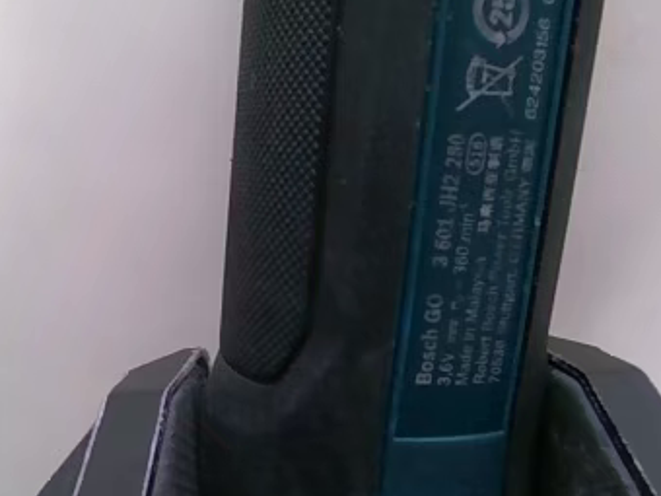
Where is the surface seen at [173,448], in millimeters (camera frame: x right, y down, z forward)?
(-15, 19, 71)

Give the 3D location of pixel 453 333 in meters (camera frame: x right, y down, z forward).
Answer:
(0.011, 0.008, 0.069)

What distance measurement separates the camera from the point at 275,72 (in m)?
0.069

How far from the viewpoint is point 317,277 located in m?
0.068

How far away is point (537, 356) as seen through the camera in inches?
2.91

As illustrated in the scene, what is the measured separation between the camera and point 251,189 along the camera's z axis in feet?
0.238

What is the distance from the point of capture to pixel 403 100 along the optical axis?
2.57 inches

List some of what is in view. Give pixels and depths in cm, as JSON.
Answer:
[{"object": "black-and-blue electric screwdriver", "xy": [407, 230], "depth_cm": 6.6}]

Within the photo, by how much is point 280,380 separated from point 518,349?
22 mm

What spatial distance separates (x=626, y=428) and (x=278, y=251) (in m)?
0.036

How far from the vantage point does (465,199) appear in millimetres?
67

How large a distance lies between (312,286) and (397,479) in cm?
2.0

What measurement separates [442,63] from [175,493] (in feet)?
0.147

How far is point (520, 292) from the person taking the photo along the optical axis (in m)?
0.070

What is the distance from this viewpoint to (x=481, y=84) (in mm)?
66
